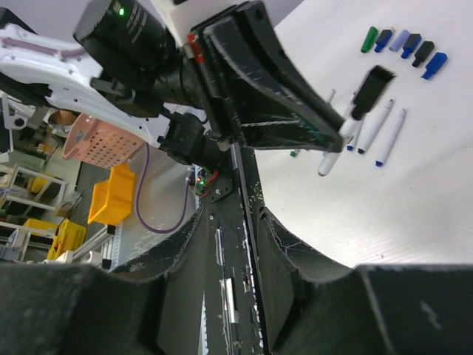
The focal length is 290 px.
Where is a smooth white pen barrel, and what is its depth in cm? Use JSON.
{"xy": [392, 138], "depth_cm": 37.7}
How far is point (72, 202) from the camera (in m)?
4.08
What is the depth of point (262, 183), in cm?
52.2
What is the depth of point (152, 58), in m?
0.25
